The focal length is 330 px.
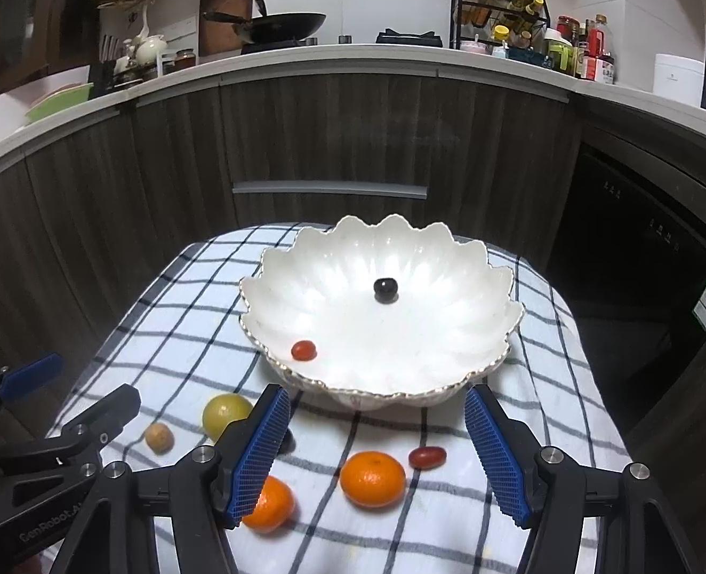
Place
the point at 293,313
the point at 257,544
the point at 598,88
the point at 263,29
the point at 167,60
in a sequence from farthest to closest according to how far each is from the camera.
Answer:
the point at 167,60 > the point at 263,29 > the point at 598,88 > the point at 293,313 > the point at 257,544

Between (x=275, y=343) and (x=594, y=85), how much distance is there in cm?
82.1

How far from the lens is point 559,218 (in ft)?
2.598

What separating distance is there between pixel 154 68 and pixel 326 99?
0.963 m

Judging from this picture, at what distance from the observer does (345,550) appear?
17.5cm

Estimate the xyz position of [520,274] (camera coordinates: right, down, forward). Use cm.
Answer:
(23.6, -1.9, 42.4)

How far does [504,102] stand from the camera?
667 mm

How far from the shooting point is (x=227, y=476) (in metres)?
0.069

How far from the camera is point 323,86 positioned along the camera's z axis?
72.2 cm

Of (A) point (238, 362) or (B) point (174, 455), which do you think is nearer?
(B) point (174, 455)

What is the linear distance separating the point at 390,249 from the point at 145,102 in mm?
959

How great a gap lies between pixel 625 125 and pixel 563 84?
22.1 cm

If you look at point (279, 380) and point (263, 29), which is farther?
point (263, 29)

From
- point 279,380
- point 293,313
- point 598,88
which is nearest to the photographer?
point 279,380

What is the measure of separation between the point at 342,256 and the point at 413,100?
0.539 metres

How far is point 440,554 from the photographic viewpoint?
167mm

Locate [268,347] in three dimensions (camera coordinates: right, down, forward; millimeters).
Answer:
(-77, 54, 287)

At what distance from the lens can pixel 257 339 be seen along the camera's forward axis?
10.85 inches

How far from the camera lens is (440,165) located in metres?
0.808

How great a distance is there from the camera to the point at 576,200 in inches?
27.25

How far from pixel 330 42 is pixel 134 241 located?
106.0 centimetres

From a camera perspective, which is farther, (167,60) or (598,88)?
(167,60)

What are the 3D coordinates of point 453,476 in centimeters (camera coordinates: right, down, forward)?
(7.7, 14.8, 21.9)
